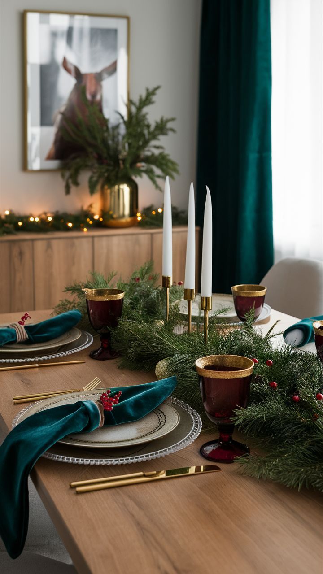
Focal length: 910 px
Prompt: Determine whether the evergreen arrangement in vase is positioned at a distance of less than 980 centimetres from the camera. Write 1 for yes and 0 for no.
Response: 1

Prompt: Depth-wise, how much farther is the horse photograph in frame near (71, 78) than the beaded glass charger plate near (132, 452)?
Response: 303 centimetres.

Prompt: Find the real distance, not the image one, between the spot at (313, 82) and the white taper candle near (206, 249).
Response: 223 centimetres.

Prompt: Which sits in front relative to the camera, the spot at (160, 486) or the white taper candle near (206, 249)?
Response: The spot at (160, 486).

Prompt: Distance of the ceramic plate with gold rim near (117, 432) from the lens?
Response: 169 centimetres.

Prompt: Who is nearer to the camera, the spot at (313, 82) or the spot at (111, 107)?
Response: The spot at (313, 82).

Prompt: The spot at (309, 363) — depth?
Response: 182 centimetres.

